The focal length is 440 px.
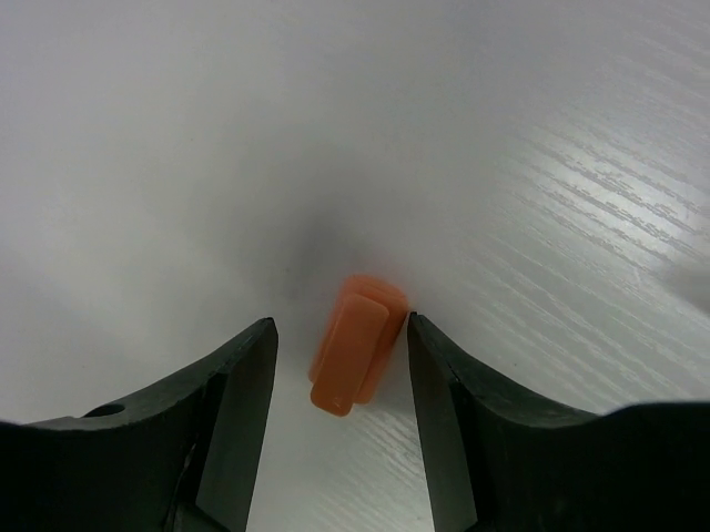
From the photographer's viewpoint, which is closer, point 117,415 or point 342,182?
point 117,415

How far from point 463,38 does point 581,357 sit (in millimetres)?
109

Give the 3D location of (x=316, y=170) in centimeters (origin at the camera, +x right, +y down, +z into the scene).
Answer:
(-1.4, -3.4, 15.1)

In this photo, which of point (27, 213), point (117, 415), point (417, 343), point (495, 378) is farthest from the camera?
point (27, 213)

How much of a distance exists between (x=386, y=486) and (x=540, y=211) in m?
0.111

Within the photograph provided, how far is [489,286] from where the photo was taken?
14.4 centimetres

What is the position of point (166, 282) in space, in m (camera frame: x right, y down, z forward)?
(-0.073, 0.005, 0.168)

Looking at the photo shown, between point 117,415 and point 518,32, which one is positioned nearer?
point 117,415

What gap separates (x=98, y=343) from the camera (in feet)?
0.582

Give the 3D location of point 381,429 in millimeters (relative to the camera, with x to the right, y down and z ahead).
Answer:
(9, 58, 157)

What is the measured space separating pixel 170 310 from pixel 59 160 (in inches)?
2.94

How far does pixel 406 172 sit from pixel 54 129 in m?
0.139

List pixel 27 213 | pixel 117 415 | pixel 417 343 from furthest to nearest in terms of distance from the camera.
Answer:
pixel 27 213
pixel 417 343
pixel 117 415

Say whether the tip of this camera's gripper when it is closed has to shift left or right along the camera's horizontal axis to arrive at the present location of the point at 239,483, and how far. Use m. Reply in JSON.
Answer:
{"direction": "left", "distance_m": 0.022}

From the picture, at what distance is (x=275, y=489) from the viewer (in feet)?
0.553

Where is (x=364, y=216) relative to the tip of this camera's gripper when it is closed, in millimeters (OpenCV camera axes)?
(8, -37, 0)

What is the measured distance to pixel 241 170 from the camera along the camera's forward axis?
0.513ft

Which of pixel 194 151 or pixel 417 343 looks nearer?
pixel 417 343

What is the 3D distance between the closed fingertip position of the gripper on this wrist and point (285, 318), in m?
0.023

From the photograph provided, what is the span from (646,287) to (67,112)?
0.215m

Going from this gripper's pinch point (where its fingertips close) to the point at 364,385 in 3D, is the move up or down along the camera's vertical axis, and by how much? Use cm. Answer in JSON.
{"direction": "down", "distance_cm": 1.9}

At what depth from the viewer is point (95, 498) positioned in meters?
0.052

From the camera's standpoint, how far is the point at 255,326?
0.132m

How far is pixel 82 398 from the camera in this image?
182 mm

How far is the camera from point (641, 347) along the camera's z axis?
0.136m

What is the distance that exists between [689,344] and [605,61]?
9.0cm

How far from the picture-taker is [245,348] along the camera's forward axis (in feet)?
0.362
